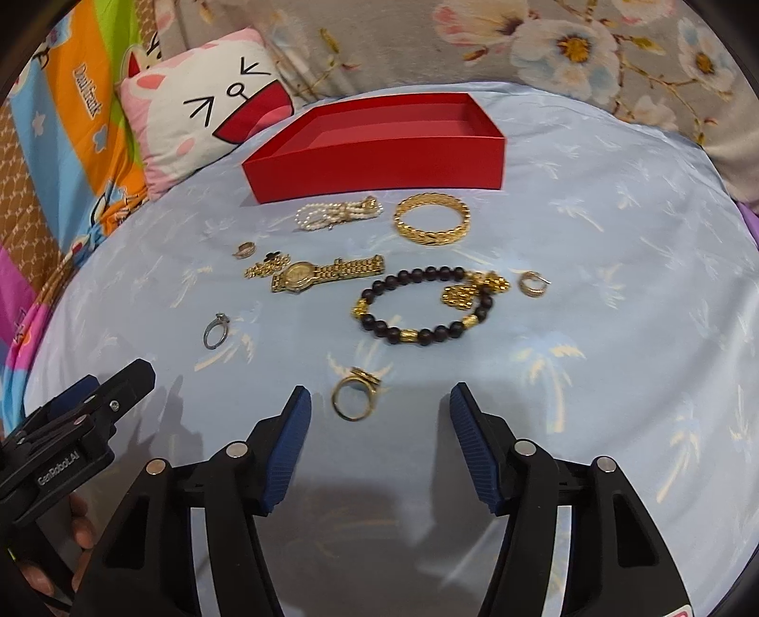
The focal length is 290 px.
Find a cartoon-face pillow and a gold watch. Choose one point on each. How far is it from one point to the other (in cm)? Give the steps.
Cartoon-face pillow: at (199, 103), depth ≈ 35.4 cm
Gold watch: at (301, 275), depth ≈ 18.1 cm
Gap in the image plane ≈ 47.2 cm
Depth gap = 35.4 - 18.1 = 17.3 cm
Straight-line distance = √(gap in the image plane² + depth gap²) = √(47.2² + 17.3²) = 50.3 cm
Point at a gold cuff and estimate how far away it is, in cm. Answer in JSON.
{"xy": [433, 238], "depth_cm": 18.8}
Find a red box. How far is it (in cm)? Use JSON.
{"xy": [439, 140], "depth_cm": 19.9}
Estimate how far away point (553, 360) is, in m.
0.127
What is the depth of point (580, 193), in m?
0.218
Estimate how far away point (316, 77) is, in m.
0.486
